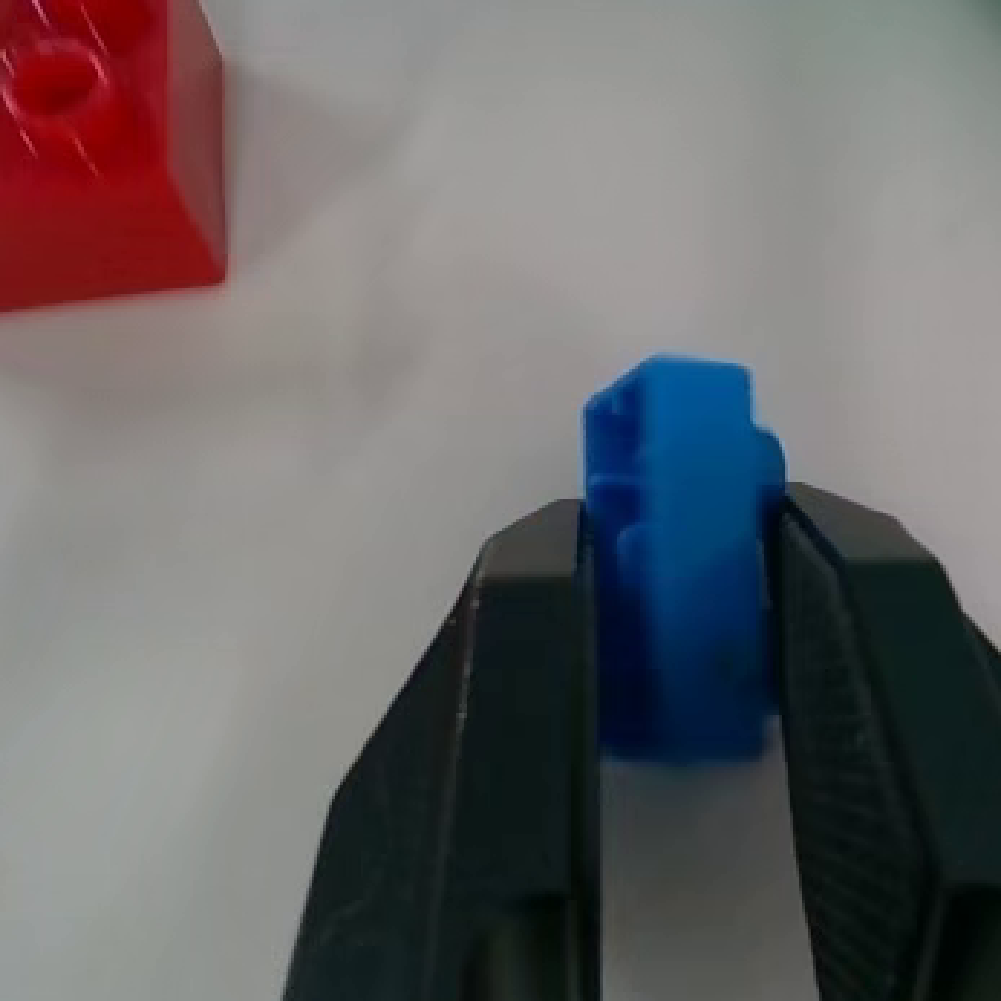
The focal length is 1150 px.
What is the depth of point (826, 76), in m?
0.129
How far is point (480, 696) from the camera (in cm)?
6.8
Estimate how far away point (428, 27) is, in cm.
13.3
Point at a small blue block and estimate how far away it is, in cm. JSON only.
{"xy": [673, 543], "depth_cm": 8.8}
